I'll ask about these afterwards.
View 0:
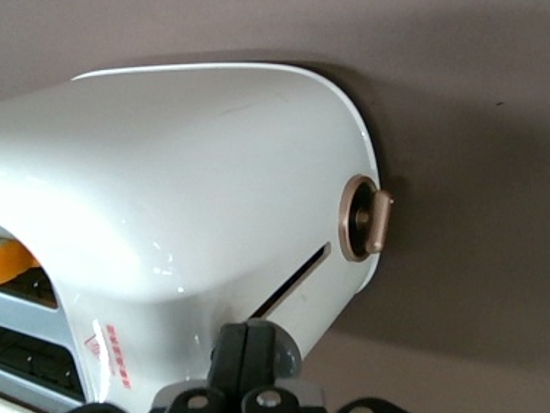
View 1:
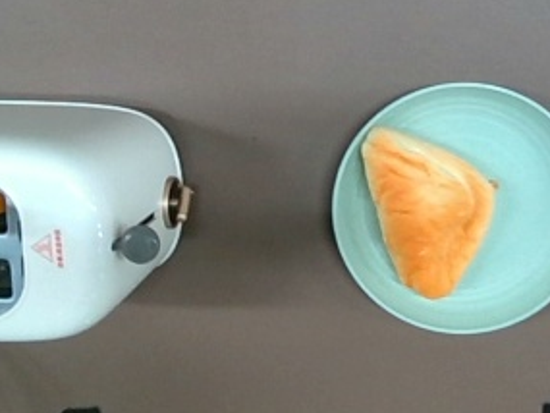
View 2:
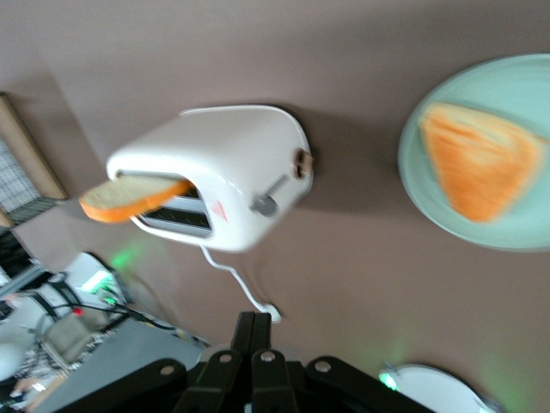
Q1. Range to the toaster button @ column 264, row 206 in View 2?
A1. Close to 33.4 centimetres.

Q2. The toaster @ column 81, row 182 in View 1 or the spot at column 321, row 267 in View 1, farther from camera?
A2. I think the spot at column 321, row 267 in View 1.

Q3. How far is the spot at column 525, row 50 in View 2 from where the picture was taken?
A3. It's about 27.9 centimetres away.

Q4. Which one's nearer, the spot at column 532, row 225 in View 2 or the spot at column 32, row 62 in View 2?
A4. That would be the spot at column 532, row 225 in View 2.

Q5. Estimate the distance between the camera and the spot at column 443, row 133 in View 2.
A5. It's 31.0 centimetres away.

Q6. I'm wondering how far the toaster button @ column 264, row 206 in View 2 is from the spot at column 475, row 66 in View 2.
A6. About 23.4 centimetres.

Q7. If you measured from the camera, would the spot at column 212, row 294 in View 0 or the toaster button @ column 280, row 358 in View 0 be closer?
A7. I'd say the toaster button @ column 280, row 358 in View 0.

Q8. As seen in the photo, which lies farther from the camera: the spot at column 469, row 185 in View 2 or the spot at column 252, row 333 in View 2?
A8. The spot at column 469, row 185 in View 2.

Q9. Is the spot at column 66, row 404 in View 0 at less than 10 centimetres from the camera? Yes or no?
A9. no

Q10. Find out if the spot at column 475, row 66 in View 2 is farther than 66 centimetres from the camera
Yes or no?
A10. no

